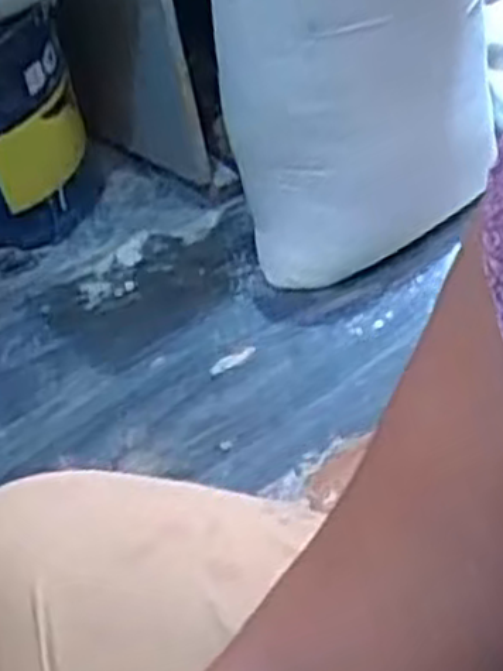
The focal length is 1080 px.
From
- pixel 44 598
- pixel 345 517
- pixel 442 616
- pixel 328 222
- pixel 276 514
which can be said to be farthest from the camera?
pixel 328 222

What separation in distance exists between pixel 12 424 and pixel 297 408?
322mm

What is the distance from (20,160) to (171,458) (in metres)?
0.421

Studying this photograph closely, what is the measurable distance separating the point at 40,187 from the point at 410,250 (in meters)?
0.472

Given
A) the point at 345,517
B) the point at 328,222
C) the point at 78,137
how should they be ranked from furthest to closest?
1. the point at 78,137
2. the point at 328,222
3. the point at 345,517

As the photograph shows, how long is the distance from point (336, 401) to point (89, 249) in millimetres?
421

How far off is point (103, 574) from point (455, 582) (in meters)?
0.243

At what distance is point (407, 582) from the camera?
0.316 m

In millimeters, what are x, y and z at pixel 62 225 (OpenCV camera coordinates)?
(-241, -140, 1431)

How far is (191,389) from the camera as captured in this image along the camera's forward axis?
3.997 feet

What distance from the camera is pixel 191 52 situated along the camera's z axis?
123.9cm

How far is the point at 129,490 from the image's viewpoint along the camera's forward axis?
56.2 cm

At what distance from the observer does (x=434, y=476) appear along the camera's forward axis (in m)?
0.304

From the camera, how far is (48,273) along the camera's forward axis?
1.402 m

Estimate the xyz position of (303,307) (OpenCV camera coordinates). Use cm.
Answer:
(6.2, -3.3, 128.8)

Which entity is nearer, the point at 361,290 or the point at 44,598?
the point at 44,598

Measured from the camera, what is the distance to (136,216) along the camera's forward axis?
1.473m

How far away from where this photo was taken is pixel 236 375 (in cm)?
122.5

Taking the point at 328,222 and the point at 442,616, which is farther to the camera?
the point at 328,222

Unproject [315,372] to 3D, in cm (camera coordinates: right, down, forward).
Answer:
(7.3, 4.2, 121.3)

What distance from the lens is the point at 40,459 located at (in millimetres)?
1187

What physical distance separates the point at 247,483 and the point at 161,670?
2.105 feet

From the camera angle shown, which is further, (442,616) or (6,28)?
(6,28)
